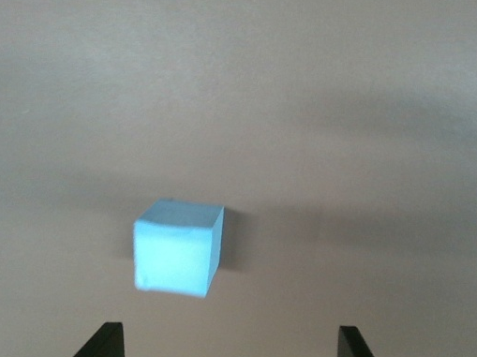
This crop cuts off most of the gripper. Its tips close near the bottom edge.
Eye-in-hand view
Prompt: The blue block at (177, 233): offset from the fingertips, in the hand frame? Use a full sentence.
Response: I can touch the blue block at (177, 233) with my fingertips by moving 48 mm left, 34 mm up and 115 mm forward.

